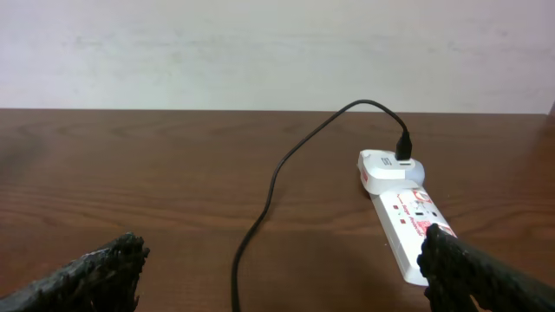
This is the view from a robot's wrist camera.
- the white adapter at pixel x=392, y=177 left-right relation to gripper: Right
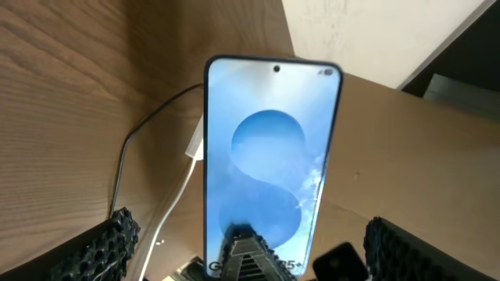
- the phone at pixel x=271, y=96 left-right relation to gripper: Right
